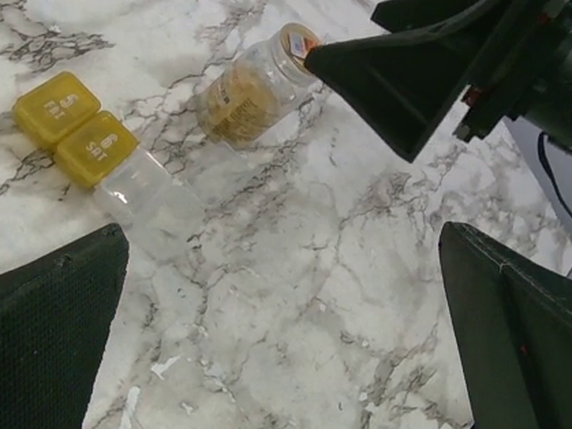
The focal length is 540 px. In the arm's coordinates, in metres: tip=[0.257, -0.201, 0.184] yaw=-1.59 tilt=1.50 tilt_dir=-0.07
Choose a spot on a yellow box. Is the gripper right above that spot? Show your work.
Yellow box: at (51, 112)
Spot straight below the gripper: (68, 364)
Gap right in the picture ≈ -0.048 m
Gap up in the picture ≈ 0.115 m
Picture right, in the arm's axes = (cos(yaw), sin(yaw)) = (cos(-1.59), sin(-1.59)) = (-0.019, -1.000)
Picture up, in the arm's axes = (-sin(yaw), cos(yaw)) = (1.000, -0.019)
Move = gap right × picture right + gap up × picture up = -0.048 × (-0.019, -1.000) + 0.115 × (1.000, -0.019) = (0.116, 0.046) m
Target = tip + move = (0.257, -0.201) + (0.116, 0.046) = (0.373, -0.155) m
Length of the move = √(0.116² + 0.046²) = 0.125 m
Lined up (within 0.02 m)? 0.125 ≥ 0.02, so no
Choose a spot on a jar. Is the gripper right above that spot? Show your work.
Jar: at (260, 89)
Spot straight below the gripper: (68, 364)
Gap right in the picture ≈ 0.055 m
Gap up in the picture ≈ 0.161 m
Picture right, in the arm's axes = (cos(yaw), sin(yaw)) = (cos(-1.59), sin(-1.59)) = (-0.019, -1.000)
Picture up, in the arm's axes = (-sin(yaw), cos(yaw)) = (1.000, -0.019)
Move = gap right × picture right + gap up × picture up = 0.055 × (-0.019, -1.000) + 0.161 × (1.000, -0.019) = (0.160, -0.058) m
Target = tip + move = (0.257, -0.201) + (0.160, -0.058) = (0.417, -0.259) m
Length of the move = √(0.160² + (-0.058)²) = 0.170 m
Lined up (within 0.02 m)? 0.170 ≥ 0.02, so no
